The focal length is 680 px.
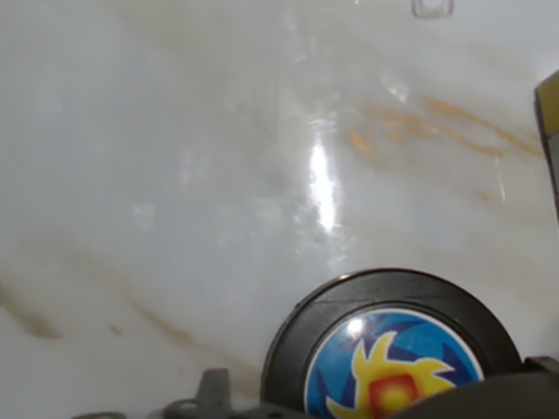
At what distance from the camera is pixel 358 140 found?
22.7 cm

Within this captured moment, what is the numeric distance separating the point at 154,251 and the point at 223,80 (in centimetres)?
6.2

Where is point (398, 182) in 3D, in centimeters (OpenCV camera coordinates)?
(3.9, -0.9, 22.5)

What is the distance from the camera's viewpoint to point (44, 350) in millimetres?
216

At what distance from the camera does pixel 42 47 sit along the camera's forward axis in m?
0.230

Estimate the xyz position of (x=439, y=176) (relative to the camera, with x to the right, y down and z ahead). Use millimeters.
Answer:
(52, -11, 225)

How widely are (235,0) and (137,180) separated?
0.231ft

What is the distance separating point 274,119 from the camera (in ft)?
0.746

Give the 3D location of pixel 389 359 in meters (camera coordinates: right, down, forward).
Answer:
(0.029, 0.040, 0.181)

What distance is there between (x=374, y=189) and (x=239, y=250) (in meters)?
0.049

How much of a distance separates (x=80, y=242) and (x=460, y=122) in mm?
132

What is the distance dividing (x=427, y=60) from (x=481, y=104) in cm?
2.3

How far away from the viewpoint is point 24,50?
0.230 meters

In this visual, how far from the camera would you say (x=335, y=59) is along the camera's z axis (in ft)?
0.756

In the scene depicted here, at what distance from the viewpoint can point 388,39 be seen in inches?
9.11

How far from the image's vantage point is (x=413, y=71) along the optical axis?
23.0cm

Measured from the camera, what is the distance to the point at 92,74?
0.229m

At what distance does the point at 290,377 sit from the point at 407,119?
9.6 cm
